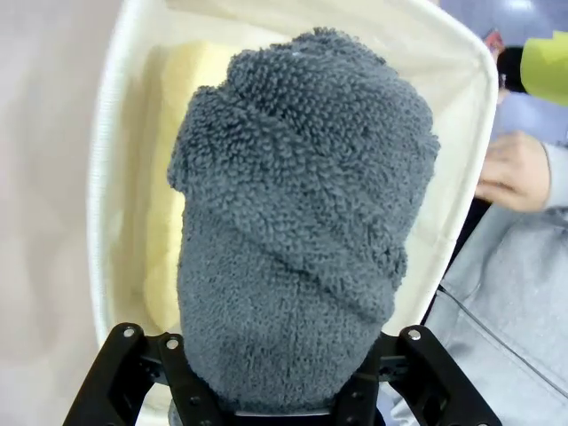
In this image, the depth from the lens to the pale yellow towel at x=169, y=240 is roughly 201 millimeters.
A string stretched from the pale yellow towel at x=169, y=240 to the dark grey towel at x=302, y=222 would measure 150 millimeters.
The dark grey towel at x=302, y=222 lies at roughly 74 millimeters from the camera.
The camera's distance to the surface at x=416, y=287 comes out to 234 millimeters.
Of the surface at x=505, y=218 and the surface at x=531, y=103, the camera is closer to the surface at x=505, y=218.
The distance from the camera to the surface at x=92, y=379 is 76 millimeters.
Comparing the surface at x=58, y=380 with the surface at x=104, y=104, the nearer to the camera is the surface at x=104, y=104.
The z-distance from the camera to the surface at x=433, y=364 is 89 millimeters.
